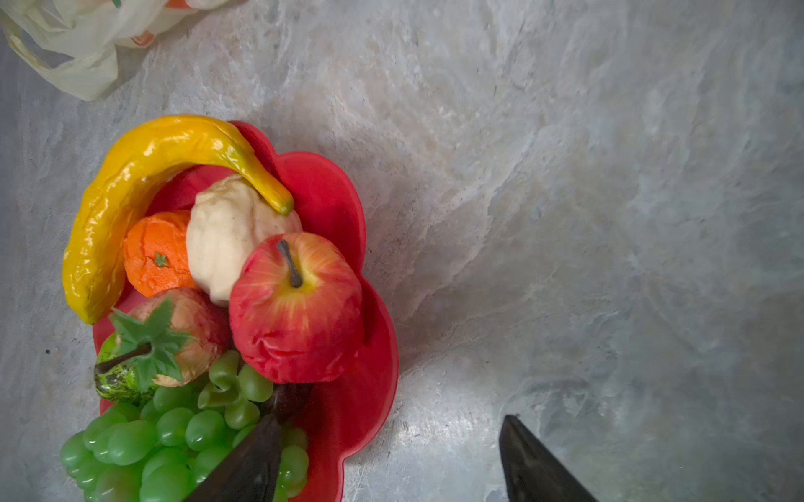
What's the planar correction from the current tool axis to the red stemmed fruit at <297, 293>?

In the end effector's frame, pointing the fingers straight at the red stemmed fruit at <297, 293> calls for a shift of 4.1 centimeters left and 2.2 centimeters up.

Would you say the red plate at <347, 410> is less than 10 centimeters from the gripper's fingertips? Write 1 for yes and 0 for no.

1

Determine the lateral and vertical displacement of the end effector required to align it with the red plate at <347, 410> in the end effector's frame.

To line the gripper up with the red plate at <347, 410> in its own frame, it should move 2.4 centimeters left and 4.7 centimeters down.

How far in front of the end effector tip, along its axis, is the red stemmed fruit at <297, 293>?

That'd be 4.1 centimeters.

